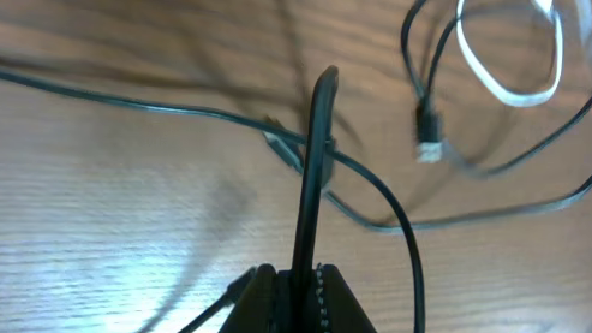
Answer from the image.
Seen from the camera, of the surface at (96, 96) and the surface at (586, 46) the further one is the surface at (586, 46).
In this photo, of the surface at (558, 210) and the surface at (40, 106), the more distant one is the surface at (558, 210).
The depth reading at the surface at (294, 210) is 23.9 centimetres.
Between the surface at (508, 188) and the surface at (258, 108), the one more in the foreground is the surface at (258, 108).
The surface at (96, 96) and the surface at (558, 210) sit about 36.4 centimetres from each other.
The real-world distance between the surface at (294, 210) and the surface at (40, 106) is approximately 14.4 centimetres.
